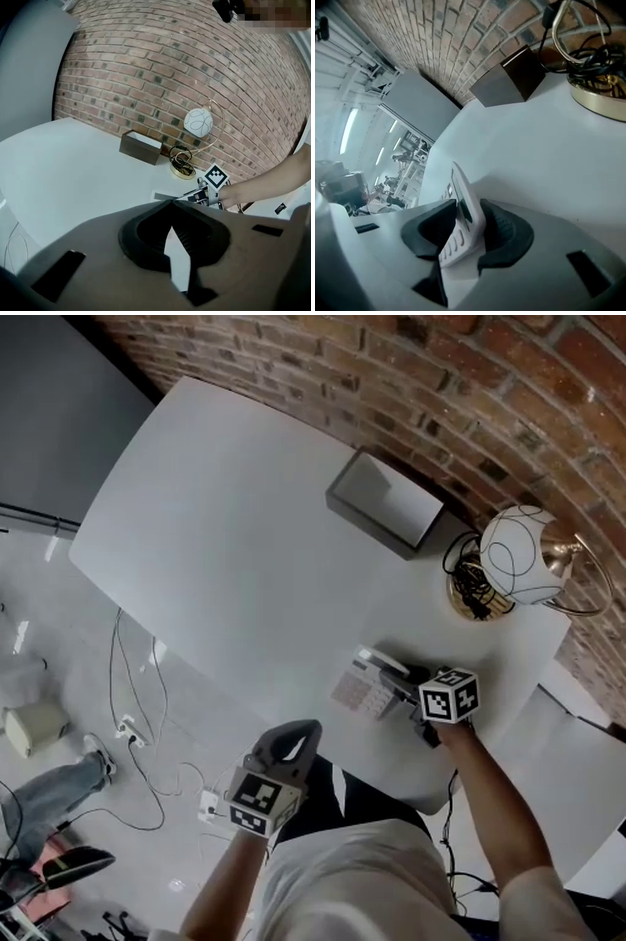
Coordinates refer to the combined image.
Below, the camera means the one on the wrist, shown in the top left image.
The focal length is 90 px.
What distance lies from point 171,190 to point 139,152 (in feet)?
0.753

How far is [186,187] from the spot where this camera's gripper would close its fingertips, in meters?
0.341

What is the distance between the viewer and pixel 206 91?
1.282 ft

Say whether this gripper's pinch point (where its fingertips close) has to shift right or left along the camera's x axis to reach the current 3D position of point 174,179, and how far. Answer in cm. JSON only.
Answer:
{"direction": "right", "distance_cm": 6.4}

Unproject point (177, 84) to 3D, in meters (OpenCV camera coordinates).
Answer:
(0.105, -0.380, 0.407)

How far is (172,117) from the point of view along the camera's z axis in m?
0.491

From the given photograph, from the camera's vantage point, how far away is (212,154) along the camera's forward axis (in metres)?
0.550

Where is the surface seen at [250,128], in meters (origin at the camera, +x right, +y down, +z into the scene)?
(0.636, -0.187, 0.415)

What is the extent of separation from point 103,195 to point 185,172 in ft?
1.252

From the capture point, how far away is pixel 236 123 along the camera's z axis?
0.425 metres

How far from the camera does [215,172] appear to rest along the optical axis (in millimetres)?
226

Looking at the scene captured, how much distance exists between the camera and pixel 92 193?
0.244 metres

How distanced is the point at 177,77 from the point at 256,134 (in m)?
0.675

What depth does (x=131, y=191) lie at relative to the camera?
299 mm

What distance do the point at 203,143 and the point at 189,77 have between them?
0.400 m

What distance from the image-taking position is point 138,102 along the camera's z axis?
0.484 metres

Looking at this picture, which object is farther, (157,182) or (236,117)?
(236,117)

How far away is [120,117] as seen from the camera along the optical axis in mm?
538

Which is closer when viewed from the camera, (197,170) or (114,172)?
(114,172)

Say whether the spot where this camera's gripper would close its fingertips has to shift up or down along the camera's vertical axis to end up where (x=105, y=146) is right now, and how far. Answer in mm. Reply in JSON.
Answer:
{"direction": "up", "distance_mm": 101}

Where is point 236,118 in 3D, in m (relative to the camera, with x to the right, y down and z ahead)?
(0.491, -0.236, 0.415)

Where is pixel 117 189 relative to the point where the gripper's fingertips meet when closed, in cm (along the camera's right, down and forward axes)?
(-15.4, 5.6, 18.3)

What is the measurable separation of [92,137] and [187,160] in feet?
1.975

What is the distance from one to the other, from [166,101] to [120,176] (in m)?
0.435
